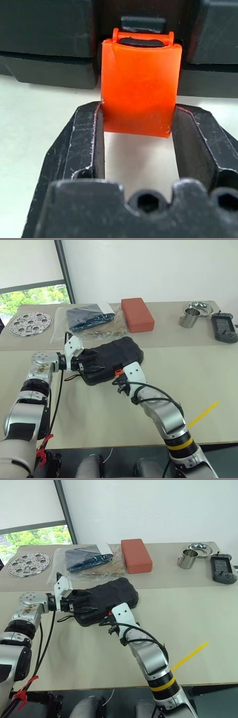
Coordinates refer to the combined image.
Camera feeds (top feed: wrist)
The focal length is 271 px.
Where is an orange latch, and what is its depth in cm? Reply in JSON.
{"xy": [137, 86], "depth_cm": 9.1}
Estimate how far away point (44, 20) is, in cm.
9.3
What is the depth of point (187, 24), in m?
0.10
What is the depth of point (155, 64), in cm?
8.7
